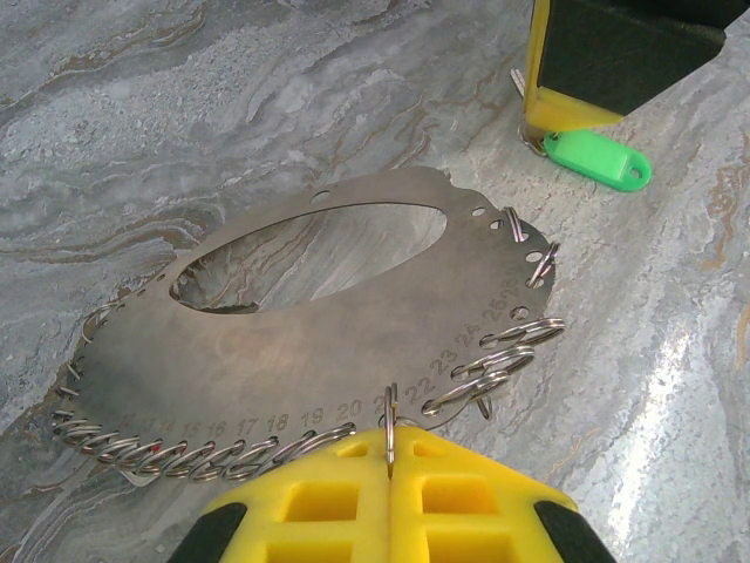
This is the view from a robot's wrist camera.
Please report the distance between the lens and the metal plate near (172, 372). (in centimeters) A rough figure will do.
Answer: I'd say 17 cm.
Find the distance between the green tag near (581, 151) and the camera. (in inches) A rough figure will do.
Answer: I'd estimate 8 in.
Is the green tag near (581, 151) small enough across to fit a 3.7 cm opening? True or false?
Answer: True.
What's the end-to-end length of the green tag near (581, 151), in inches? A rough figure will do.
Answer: Probably 2 in.
